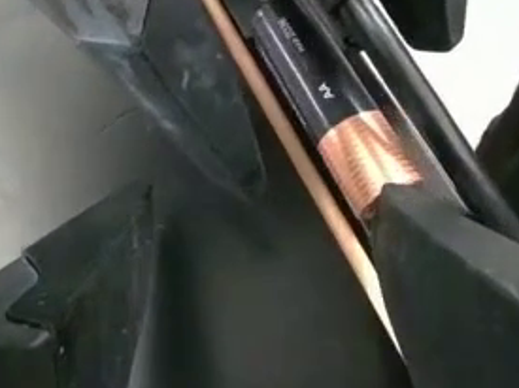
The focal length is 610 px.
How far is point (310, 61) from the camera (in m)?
0.124
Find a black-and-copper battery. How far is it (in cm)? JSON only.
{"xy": [346, 127], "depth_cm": 11.8}
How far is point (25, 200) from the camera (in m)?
0.167
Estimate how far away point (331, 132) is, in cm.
12.0
